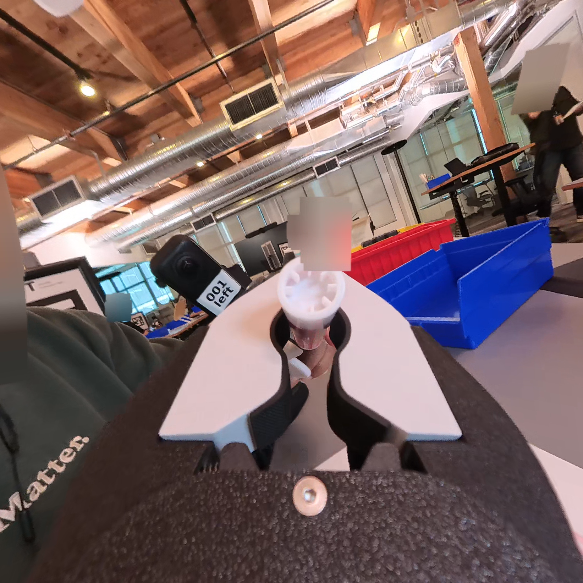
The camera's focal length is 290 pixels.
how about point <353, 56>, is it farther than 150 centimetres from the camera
yes

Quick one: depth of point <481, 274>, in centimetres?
roughly 36.4 centimetres

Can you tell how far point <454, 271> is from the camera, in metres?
roughly 0.635 metres

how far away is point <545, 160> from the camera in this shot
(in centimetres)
roughly 284.8 centimetres

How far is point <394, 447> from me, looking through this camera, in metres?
roughly 0.058 metres

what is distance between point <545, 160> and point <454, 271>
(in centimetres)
roughly 346.0 centimetres

